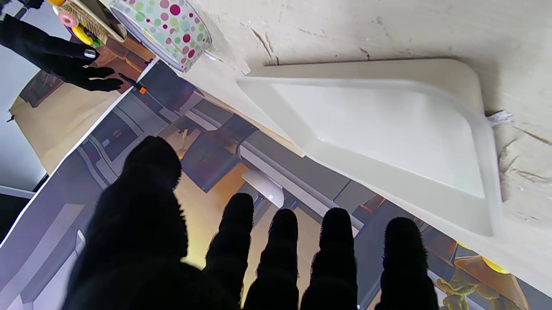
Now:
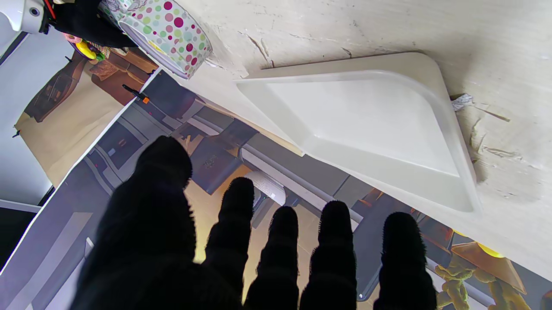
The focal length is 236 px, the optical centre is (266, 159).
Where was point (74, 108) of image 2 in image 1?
[70, 94]
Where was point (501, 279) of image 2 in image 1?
[504, 296]
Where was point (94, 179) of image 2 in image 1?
[86, 170]
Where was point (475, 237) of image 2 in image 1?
[480, 252]
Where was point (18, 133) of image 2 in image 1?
[12, 118]
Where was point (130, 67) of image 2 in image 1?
[128, 54]
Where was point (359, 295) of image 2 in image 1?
[358, 305]
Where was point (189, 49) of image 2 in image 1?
[186, 40]
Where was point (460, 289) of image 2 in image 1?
[462, 305]
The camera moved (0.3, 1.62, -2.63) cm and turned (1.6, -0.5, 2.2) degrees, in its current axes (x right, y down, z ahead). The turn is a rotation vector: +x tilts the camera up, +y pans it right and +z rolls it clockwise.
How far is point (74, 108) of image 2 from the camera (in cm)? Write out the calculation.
Same point in image 1: (70, 94)
Lens distortion: small
Corrected for the turn = (70, 94) rotated by (-1.6, 0.5, -2.2) degrees = (73, 109)
Disparity in x = 73 − 74 = -1 px, too small to triangulate
Estimated depth ≈ 255.8 cm
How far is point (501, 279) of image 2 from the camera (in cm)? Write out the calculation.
Same point in image 1: (504, 296)
Lens distortion: too large to triangulate
Estimated depth ≈ 40.3 cm
